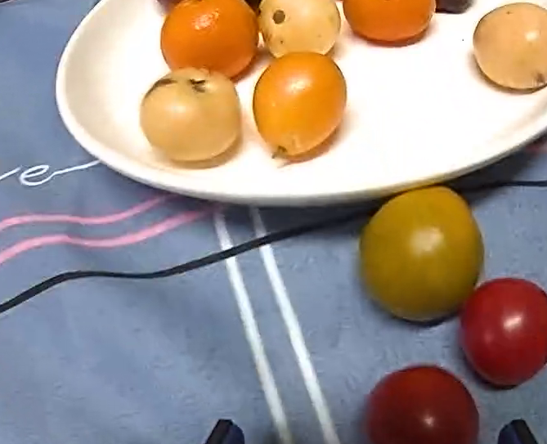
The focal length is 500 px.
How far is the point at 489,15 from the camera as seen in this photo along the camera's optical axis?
19.4 centimetres

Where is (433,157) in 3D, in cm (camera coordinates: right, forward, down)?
(6.0, 18.4, -2.6)

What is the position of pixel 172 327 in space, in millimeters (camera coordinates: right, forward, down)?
(-35, 165, 34)

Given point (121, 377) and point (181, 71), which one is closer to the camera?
point (121, 377)

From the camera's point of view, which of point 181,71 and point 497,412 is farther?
point 181,71

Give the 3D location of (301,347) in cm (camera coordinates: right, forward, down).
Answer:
(0.8, 15.6, 4.0)

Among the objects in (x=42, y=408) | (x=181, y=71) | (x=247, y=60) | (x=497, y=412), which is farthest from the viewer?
(x=247, y=60)

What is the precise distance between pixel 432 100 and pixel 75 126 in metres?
0.15

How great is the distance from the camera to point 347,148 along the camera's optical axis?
194 mm

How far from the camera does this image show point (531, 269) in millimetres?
158

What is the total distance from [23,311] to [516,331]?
0.17 m

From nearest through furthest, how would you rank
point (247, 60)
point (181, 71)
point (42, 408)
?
1. point (42, 408)
2. point (181, 71)
3. point (247, 60)

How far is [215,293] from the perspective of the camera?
0.17 m

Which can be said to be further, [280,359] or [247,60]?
[247,60]

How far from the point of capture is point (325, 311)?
6.38 inches

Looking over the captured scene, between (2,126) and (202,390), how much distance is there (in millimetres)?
195

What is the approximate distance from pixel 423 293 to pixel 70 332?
122 millimetres

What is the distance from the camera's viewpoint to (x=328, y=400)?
0.474 ft

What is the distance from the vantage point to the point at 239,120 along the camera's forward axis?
196mm

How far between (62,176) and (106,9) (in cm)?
10.5

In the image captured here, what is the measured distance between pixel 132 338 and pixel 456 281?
107 millimetres

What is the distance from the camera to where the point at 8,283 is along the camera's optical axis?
0.18 meters

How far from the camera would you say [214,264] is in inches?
7.05
